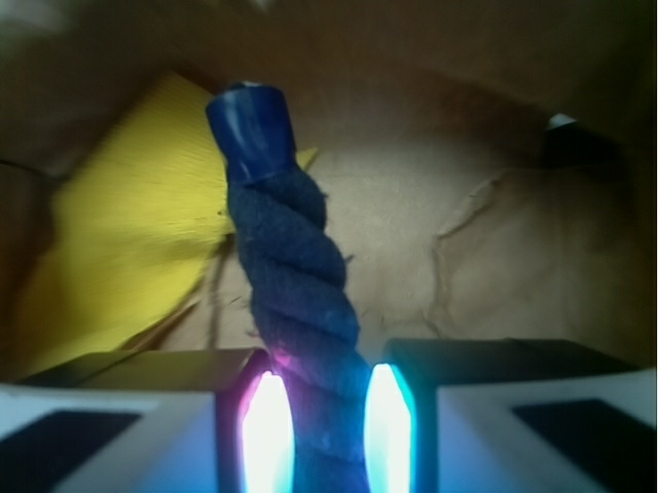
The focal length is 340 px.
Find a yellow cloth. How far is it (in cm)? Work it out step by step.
Position in the image: (142, 221)
Edge pixels: (62, 190), (184, 296)
Size in pixels = √((184 - 62)² + (296 - 190)²) = 162 px
True size ≈ 6.9 cm
Distance = focal length × true size / size in pixels = 340 × 6.9 / 162 = 14.5 cm
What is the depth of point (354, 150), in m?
0.139
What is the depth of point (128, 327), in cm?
14.2
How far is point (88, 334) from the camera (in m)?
0.144
